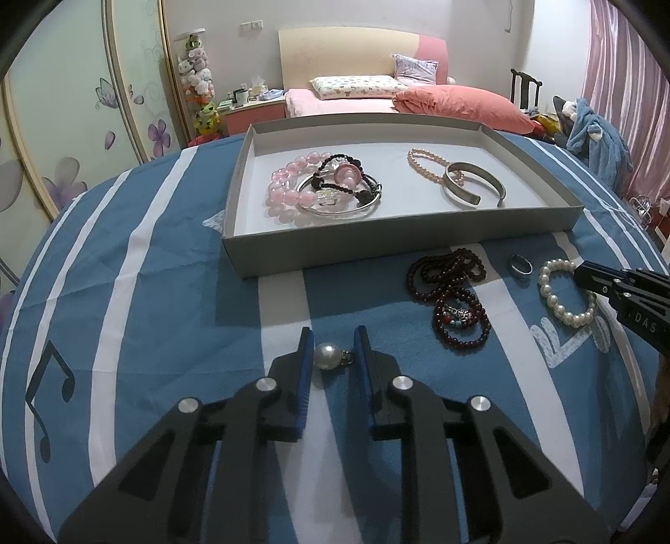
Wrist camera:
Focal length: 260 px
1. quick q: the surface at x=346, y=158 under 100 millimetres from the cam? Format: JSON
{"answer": false}
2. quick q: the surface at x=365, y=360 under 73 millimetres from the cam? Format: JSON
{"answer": false}
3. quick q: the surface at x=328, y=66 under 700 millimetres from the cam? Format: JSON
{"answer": false}
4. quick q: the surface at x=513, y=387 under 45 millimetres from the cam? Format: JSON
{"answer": false}
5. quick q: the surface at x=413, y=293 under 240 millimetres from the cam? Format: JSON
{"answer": true}
